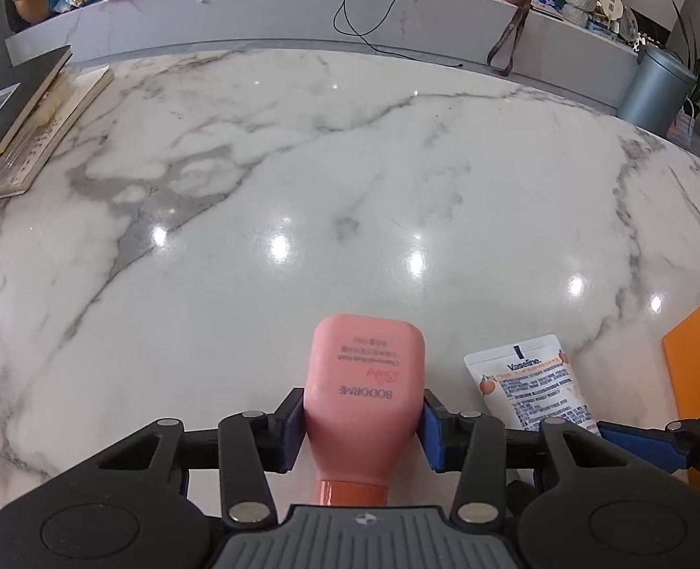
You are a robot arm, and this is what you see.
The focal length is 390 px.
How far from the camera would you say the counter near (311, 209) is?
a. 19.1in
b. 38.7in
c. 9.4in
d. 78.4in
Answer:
c
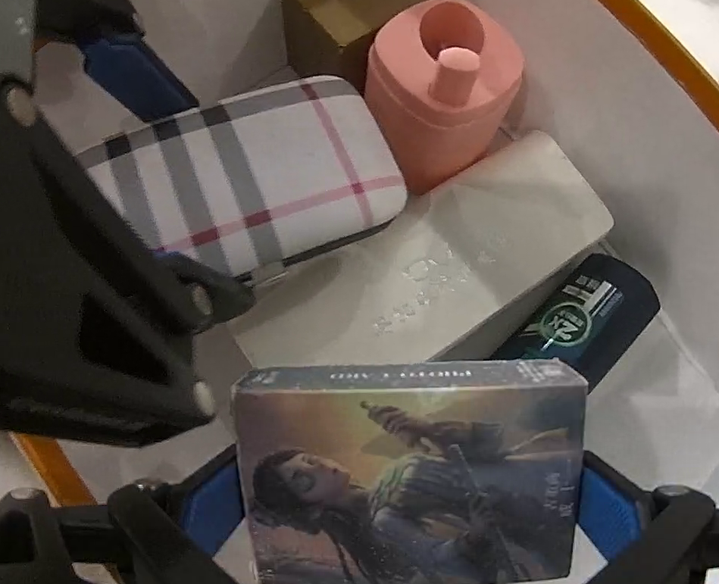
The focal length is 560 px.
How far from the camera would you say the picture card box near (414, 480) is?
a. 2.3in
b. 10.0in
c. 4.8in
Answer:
c
